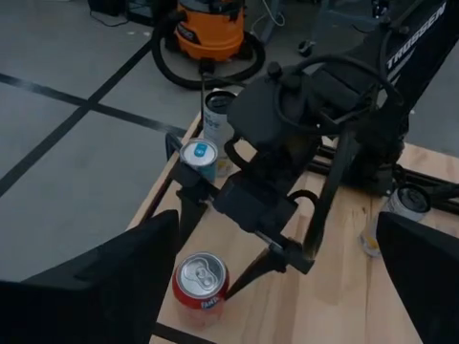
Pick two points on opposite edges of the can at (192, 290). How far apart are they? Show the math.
True size ~ 5.9 cm
Endpoints: (172, 290), (227, 290)
Apparent size = 227 - 172 = 55 px
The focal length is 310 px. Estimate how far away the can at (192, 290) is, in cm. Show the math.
Depth = focal length * true size / apparent size = 310 * 5.9 / 55 = 33.3 cm
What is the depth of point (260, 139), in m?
0.261
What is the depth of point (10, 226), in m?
1.313
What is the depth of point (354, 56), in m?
0.319
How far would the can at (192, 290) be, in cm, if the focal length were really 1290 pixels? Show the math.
Depth = focal length * true size / apparent size = 1290 * 5.9 / 55 = 138.4 cm
